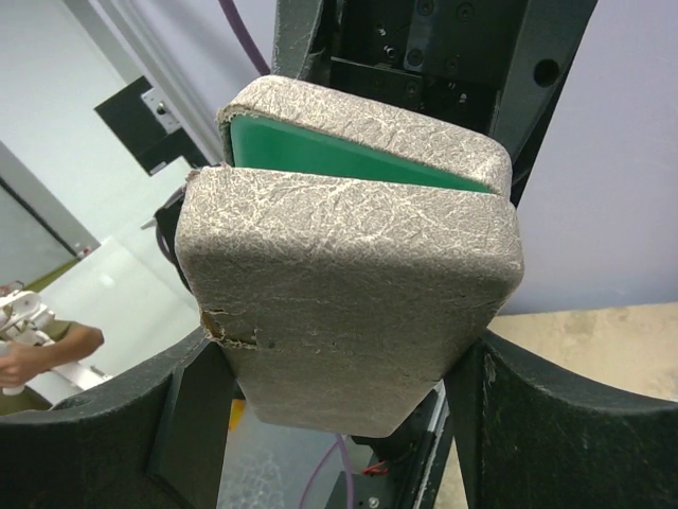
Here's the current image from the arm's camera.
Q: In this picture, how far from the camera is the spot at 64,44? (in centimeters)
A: 246.8 cm
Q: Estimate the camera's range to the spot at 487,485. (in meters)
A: 0.101 m
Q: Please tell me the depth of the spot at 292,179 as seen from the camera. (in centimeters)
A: 8.1 cm
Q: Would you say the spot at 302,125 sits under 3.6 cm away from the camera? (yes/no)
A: no
